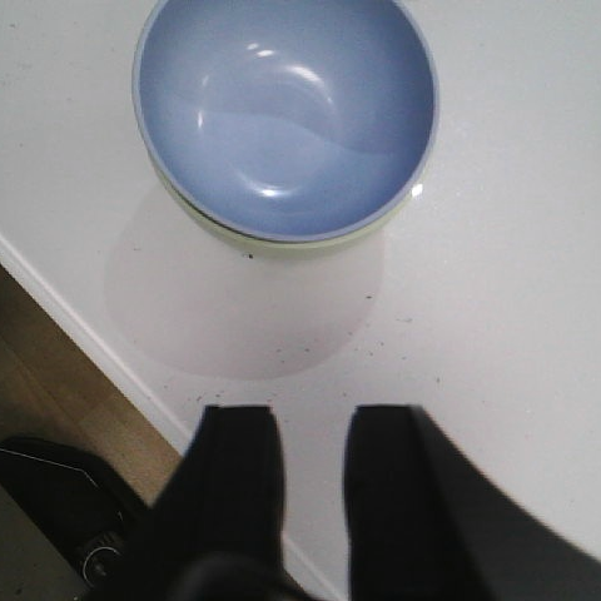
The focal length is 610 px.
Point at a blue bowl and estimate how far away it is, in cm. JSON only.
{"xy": [288, 112], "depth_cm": 32.9}
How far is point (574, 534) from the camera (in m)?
0.282
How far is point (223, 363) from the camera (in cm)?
30.1
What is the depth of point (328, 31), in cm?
31.2
